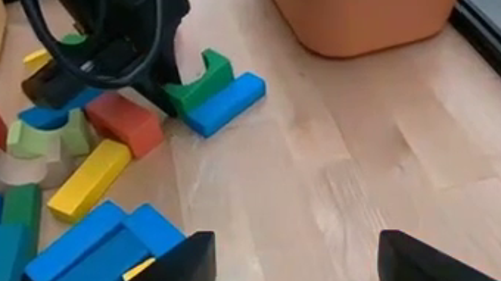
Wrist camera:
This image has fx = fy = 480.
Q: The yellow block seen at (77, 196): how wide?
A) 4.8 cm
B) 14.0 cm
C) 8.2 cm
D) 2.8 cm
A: D
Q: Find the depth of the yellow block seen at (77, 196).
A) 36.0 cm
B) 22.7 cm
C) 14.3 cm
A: A
